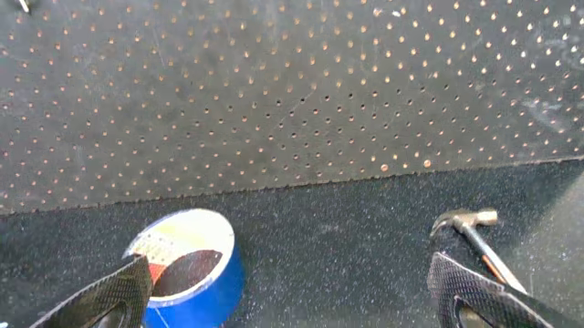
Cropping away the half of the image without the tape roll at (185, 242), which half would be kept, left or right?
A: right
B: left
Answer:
B
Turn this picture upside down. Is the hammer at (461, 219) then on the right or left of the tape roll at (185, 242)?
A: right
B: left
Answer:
B
